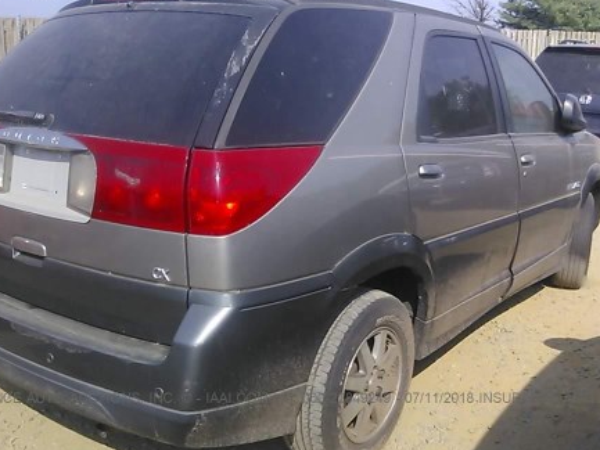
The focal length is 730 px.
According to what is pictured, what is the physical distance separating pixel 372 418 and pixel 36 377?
1.36m

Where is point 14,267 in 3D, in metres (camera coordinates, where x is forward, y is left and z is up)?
(2.73, 1.07, -0.16)

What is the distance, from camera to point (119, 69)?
2.63 m

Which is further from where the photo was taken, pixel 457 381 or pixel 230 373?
pixel 457 381

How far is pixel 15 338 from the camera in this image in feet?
8.77

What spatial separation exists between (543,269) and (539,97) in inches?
42.2

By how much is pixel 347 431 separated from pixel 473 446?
727 mm

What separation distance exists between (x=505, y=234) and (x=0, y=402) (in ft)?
8.78

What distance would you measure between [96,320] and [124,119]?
2.31 feet

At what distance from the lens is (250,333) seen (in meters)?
2.36

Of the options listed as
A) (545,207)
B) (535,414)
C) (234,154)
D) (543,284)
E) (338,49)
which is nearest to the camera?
(234,154)

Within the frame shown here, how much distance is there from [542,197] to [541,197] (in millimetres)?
24

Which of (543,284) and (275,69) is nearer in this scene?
(275,69)

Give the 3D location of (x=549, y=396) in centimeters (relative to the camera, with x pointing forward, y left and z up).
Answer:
(375, -128, -89)

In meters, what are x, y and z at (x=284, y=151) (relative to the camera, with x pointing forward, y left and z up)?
(2.47, 0.05, 0.25)

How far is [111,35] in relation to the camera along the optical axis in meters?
2.79

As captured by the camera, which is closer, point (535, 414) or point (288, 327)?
point (288, 327)

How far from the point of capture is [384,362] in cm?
305

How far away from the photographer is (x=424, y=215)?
10.1 feet

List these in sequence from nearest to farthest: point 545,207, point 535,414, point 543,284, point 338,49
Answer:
point 338,49 → point 535,414 → point 545,207 → point 543,284

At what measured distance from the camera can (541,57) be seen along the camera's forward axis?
8.97 m

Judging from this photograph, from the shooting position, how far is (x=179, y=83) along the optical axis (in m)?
2.46

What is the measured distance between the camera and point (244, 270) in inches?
91.1
